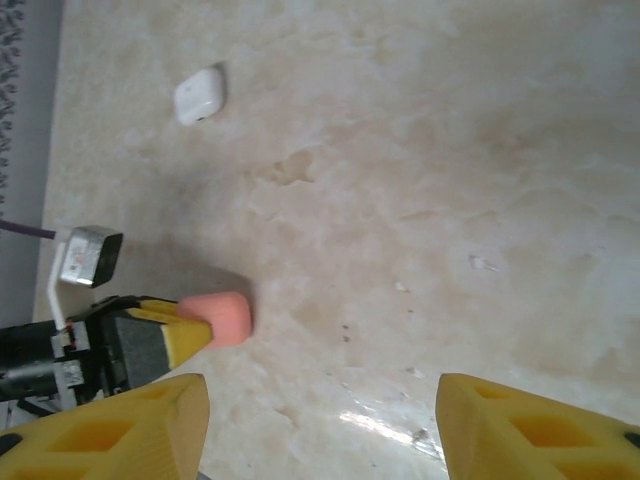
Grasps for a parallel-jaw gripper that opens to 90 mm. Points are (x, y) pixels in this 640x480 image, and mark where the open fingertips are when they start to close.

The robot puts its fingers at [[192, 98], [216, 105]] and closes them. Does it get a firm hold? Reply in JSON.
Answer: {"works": false, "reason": "too_narrow"}

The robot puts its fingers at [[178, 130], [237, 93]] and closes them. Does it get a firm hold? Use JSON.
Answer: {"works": true}

